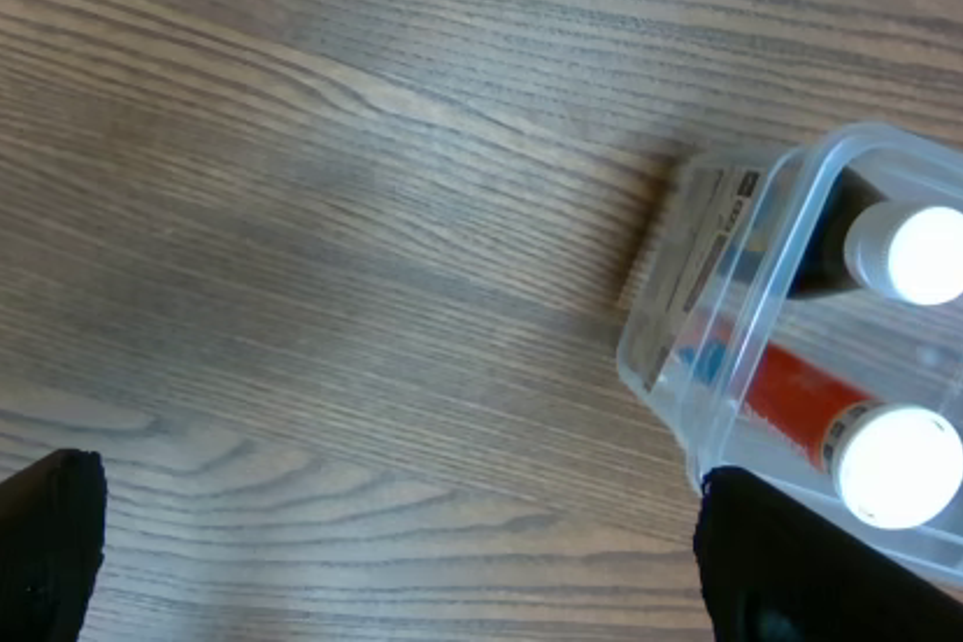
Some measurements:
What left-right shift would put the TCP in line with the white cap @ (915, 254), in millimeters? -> right: 150 millimeters
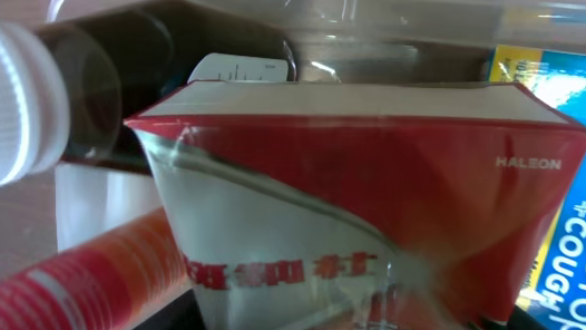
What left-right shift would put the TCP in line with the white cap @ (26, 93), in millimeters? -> left: 58 millimeters
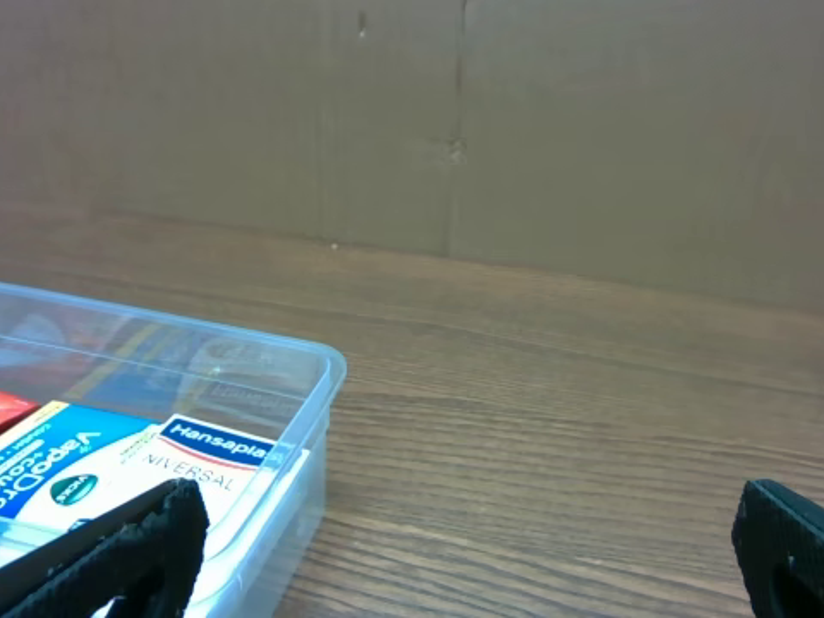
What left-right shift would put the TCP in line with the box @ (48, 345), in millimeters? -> left: 237 millimeters
